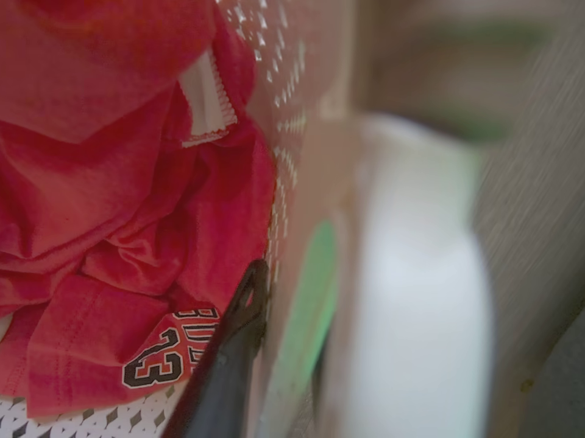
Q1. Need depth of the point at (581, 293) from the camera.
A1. Depth: 19.0 centimeters.

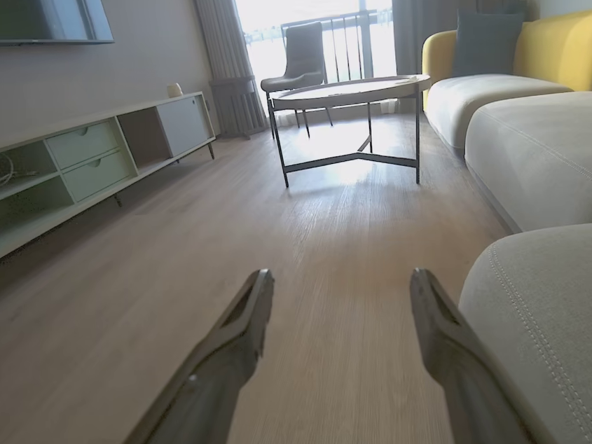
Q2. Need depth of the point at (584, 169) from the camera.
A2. Depth: 59.9 centimeters.

